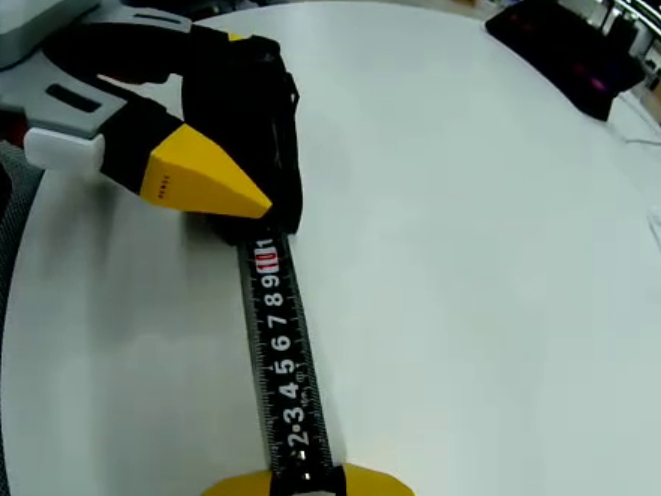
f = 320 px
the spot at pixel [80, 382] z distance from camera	12 centimetres.
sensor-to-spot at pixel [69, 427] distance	11 centimetres.
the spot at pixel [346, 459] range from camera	11 centimetres.
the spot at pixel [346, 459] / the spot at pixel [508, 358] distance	9 centimetres.
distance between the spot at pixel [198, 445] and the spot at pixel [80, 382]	8 centimetres.
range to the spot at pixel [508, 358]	14 centimetres.
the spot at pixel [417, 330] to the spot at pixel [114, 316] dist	16 centimetres.
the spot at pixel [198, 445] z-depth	11 centimetres.
